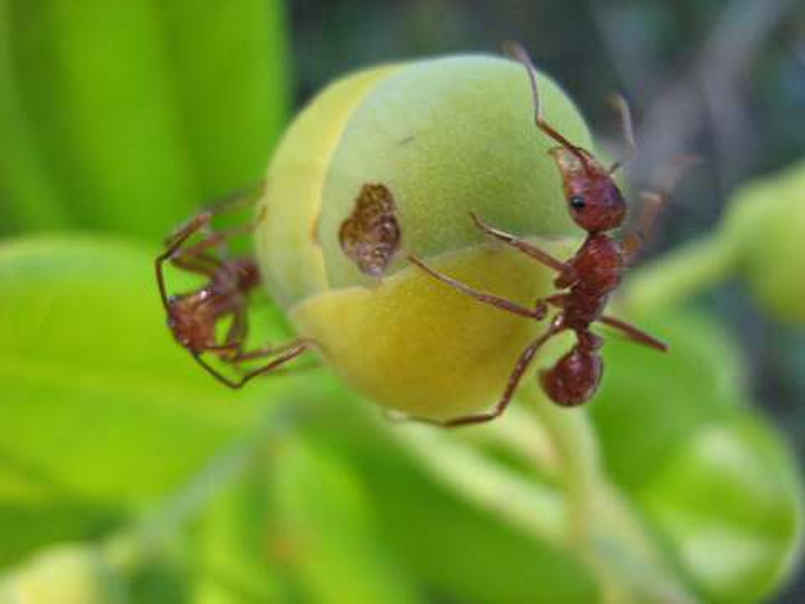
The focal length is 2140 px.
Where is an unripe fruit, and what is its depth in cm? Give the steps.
Pixel: (431, 203)
Opposite edges: (381, 401), (451, 59)
Apparent span = √((451 − 381)² + (401 − 59)²) = 349 px
Actual span ≈ 1.3 cm
Depth = focal length × actual span ÷ apparent span = 2140 × 1.3 ÷ 349 = 8.0 cm
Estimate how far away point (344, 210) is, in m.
0.080
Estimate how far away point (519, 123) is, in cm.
7.9
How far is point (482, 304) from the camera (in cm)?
7.9
